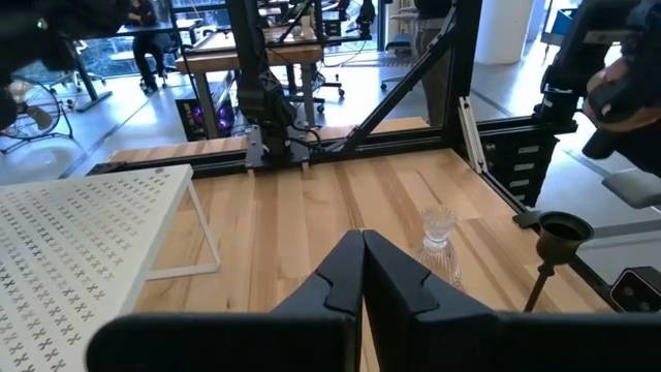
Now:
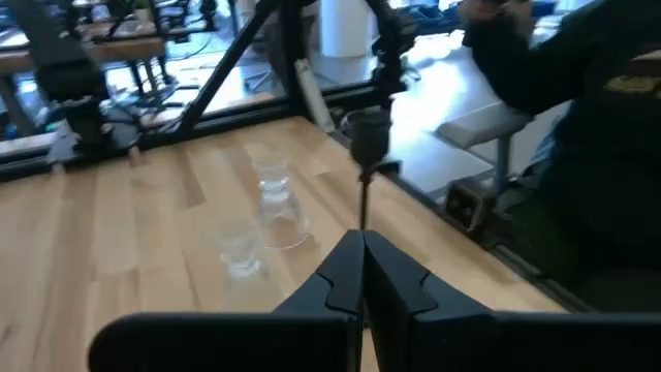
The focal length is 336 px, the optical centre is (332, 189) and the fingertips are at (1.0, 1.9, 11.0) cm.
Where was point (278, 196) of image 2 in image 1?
[438, 244]
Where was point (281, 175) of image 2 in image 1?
[447, 229]
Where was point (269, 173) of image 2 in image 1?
[437, 225]
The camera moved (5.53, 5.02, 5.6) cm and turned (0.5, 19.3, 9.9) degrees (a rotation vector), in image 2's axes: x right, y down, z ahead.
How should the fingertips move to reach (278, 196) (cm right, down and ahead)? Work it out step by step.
Same point in image 1: (438, 244)
Lens distortion: small
Corrected for the turn = (438, 244) rotated by (-0.5, -19.3, -9.9) degrees = (330, 236)
Shift in x = 330 - 278 = 52 px
Pixels from centre = 330 - 332 = -2 px
Depth = (focal length × move right - pixels from centre × move ahead) / shift = (336 × 5.53 - (-2) × 5.6) / 52 = (1858.08 - (-11.2)) / 52 = 1869.28 / 52 = 35.9 cm
Right of the camera = (x - centre x) × depth / focal length = (278 - 332) × 35.9 / 336 = -5.8 cm
Down from the camera = (y - centre y) × depth / focal length = (196 - 189) × 35.9 / 336 = 0.7 cm
From the fingertips = (right, down, depth) - fingertips = (-5.8, 0.7, 35.9) - (1.0, 1.9, 11.0) = (-6.8, -1.2, 24.9) cm
Between the fingers? no
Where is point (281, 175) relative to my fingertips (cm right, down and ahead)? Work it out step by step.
Same point in image 1: (447, 229)
Lens distortion: small
Corrected for the turn = (447, 229) rotated by (-0.5, -19.3, -9.9) degrees = (335, 220)
Shift in x = 335 - 281 = 54 px
Pixels from centre = 335 - 332 = 3 px
Depth = (focal length × move right - pixels from centre × move ahead) / shift = (336 × 5.53 - 3 × 5.6) / 54 = (1858.08 - 16.8) / 54 = 1841.28 / 54 = 34.1 cm
Right of the camera = (x - centre x) × depth / focal length = (281 - 332) × 34.1 / 336 = -5.2 cm
Down from the camera = (y - centre y) × depth / focal length = (175 - 189) × 34.1 / 336 = -1.4 cm
From the fingertips = (right, down, depth) - fingertips = (-5.2, -1.4, 34.1) - (1.0, 1.9, 11.0) = (-6.2, -3.3, 23.1) cm
Between the fingers? no
